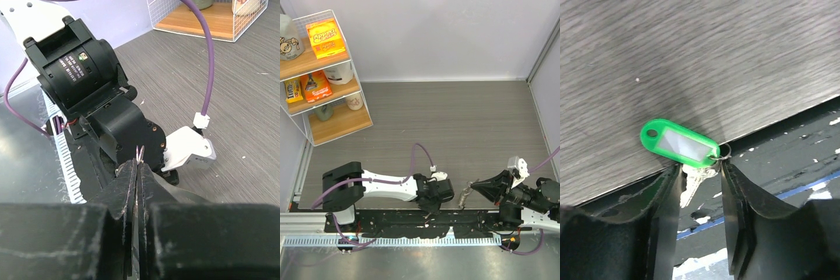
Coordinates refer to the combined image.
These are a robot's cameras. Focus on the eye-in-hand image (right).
<question>Depth reading at the spot at pixel (742, 233) (centimeters)? Leave out the unit.</question>
<answer>8.3</answer>
<question>What's the distance between the dark strip at (811, 151) and the worktop at (753, 58) (centimeters)? Leave out the unit.</question>
<answer>7.5</answer>
<question>Length of the straight line joining the spot at pixel (586, 152) and the green-headed key at (678, 142) (centimeters)? Leave out the unit.</question>
<answer>4.8</answer>
<question>Based on this photo, what's the distance between the spot at pixel (721, 129) and the spot at pixel (606, 181) (centimeters)? Leave out the unit.</question>
<answer>7.3</answer>
<question>Depth of the worktop at (753, 58) from the viewer (centimeters)? Leave out the unit.</question>
<answer>9.9</answer>
<question>Is the camera more than 15 cm away from the green-headed key at (678, 142)?</question>
<answer>No</answer>
<question>The spot at pixel (586, 152) further away than the dark strip at (811, 151)?</question>
<answer>No</answer>
